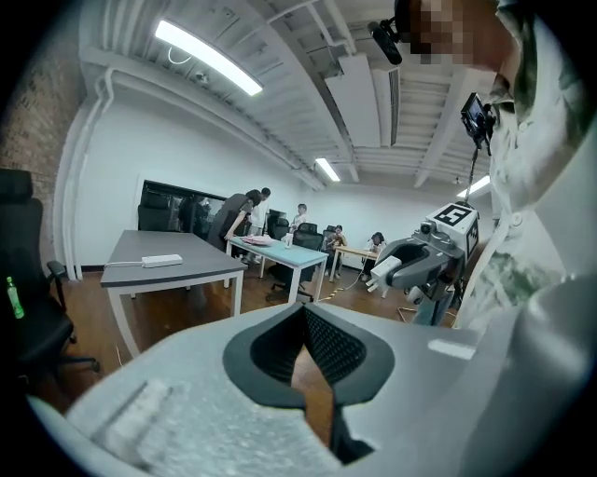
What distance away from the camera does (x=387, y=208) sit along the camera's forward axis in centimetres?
301.7

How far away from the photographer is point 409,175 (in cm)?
271.7

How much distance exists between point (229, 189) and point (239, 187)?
19.5 cm

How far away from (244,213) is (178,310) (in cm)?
130.9

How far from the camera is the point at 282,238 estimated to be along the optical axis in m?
2.362

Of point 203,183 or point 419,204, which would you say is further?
point 419,204

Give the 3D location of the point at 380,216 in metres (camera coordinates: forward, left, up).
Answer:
(3.107, -1.973, 0.468)

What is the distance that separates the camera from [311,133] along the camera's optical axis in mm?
2015

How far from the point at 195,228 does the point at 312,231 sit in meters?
1.771

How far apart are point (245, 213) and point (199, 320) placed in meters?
1.319

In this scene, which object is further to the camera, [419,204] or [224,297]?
[419,204]

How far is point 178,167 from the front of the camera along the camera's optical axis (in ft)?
4.881

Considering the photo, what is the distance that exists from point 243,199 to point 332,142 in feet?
5.849

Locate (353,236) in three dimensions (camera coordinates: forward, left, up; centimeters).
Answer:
(343.1, -138.5, -0.6)

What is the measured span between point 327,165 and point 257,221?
1.581 metres

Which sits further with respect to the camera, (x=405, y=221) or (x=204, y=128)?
(x=405, y=221)

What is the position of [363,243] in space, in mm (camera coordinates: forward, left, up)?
(3298, -1606, -192)

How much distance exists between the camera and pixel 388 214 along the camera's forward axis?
9.878 ft

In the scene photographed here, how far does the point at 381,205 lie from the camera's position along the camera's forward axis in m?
3.082

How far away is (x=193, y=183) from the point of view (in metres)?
1.728

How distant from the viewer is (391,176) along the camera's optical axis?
2922 millimetres
